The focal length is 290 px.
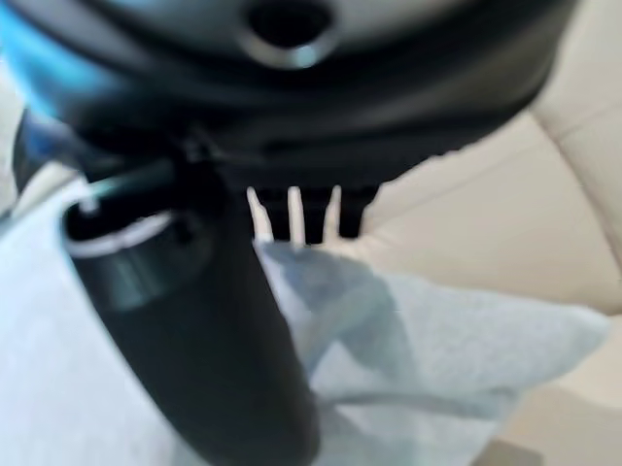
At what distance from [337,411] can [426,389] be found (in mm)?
40

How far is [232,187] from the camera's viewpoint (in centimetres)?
7.1

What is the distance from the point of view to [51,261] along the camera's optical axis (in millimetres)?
164

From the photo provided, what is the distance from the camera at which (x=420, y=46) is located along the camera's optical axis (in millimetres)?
48

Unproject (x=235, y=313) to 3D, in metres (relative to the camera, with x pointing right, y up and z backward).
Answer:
(-0.019, -0.018, -0.074)

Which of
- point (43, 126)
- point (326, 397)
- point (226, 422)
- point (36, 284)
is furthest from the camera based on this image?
point (36, 284)

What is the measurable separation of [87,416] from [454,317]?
6.18 inches

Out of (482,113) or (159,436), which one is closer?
(482,113)

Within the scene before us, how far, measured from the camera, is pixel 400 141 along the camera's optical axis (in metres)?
0.06

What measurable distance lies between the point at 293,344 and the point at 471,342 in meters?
0.08

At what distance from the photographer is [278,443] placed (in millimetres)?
99

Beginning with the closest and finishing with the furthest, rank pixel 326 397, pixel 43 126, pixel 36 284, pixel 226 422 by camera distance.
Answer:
pixel 43 126 → pixel 226 422 → pixel 326 397 → pixel 36 284

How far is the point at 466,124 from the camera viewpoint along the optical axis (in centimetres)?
6.0

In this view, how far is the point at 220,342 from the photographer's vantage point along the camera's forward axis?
0.07 meters

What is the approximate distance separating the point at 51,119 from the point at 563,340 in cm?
17.8

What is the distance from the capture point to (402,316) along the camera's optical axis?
126 mm

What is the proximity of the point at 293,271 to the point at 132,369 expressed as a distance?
7.1cm

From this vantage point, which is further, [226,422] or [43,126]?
[226,422]

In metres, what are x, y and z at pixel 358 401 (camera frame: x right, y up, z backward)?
(0.020, -0.065, -0.121)

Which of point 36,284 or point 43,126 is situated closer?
point 43,126

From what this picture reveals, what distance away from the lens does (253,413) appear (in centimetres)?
8.8

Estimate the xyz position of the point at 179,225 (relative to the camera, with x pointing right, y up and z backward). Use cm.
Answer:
(-2.8, 0.4, -6.3)
